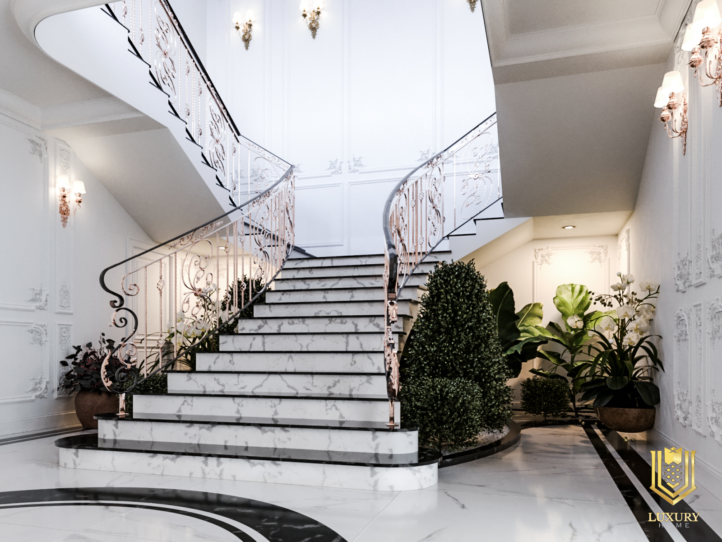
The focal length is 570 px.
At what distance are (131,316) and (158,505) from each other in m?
4.06

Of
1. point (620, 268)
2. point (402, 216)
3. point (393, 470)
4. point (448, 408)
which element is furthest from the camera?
point (620, 268)

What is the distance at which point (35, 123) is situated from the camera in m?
5.61

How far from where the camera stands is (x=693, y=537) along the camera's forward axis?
2.49 m

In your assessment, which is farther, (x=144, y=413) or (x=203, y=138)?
(x=203, y=138)

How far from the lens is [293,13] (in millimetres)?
8477

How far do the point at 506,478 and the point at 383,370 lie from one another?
1126 mm

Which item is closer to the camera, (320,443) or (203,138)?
(320,443)

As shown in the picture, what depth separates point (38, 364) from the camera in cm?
557

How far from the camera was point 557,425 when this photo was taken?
5883 millimetres

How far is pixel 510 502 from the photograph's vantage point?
300 centimetres

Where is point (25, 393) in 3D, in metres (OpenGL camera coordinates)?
(-3.16, -1.15, -5.40)

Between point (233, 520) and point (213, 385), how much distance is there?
173cm

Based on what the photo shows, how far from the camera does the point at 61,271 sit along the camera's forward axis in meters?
5.89

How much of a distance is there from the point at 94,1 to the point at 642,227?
16.5ft

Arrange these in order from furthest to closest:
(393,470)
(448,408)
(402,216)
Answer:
1. (402,216)
2. (448,408)
3. (393,470)

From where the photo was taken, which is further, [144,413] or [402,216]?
[402,216]

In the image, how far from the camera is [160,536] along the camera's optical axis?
8.13 ft

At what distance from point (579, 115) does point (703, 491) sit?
3.03m

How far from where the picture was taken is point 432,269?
5965mm

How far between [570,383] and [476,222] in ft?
8.24

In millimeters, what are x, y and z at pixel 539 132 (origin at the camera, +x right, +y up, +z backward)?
(1577, 1229, -5082)

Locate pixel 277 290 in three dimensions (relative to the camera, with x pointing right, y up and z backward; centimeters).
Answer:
(-84, -19, -580)
